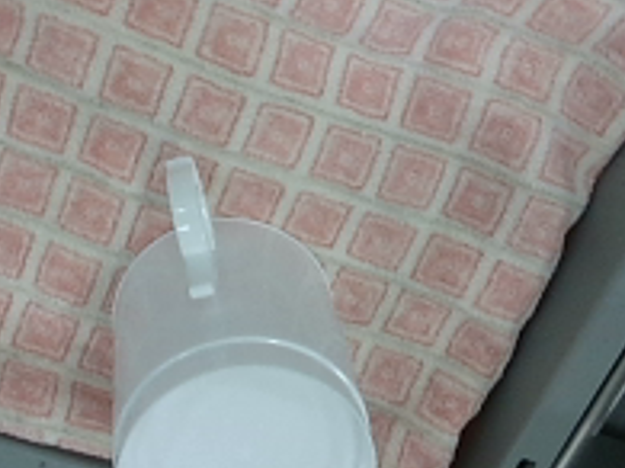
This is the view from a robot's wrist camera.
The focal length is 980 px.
Query: Distance of point <565, 139> from the lens? No need to be exact. Answer in a sentence.
Result: Point <565, 139> sits 31 centimeters from the camera.
Query: I need to know if point <104, 408> is closer than 60 centimeters to the camera.
Result: Yes
Query: What depth would a depth sensor at the camera report for point <286, 56>? No need to be exact. Answer in a sentence.
Result: The camera sees point <286, 56> at a depth of 29 centimeters.
